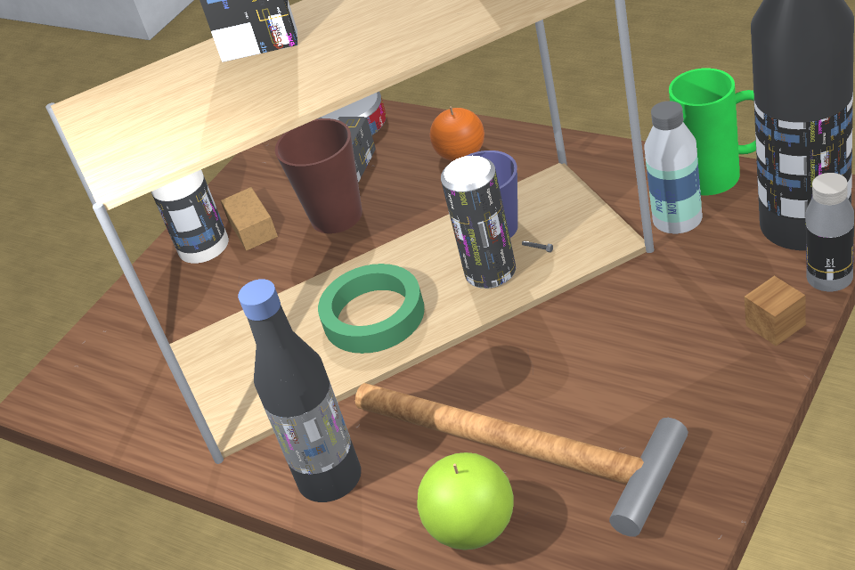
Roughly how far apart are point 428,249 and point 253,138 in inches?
14.48

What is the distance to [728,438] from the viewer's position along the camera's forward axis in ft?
3.716

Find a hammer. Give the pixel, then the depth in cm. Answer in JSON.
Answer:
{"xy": [549, 448], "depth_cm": 113.5}

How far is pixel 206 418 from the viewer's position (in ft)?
4.164

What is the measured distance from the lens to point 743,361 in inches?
47.02

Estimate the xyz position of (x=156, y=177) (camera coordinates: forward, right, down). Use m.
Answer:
(1.042, -0.215, -0.085)

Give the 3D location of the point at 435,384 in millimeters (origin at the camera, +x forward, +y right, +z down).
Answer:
(1251, 8, 95)

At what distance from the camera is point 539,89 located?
2820 millimetres

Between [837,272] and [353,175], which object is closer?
[837,272]

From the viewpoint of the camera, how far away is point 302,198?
56.03 inches

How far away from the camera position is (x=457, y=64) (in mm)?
2957

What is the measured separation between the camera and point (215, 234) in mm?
1453

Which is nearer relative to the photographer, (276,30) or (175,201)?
(276,30)

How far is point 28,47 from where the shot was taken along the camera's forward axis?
3.433 metres

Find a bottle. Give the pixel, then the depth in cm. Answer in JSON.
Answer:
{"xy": [191, 218], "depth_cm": 142.3}

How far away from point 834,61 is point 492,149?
1.514 feet

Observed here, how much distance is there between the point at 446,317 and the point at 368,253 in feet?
0.473

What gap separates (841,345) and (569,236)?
934 millimetres
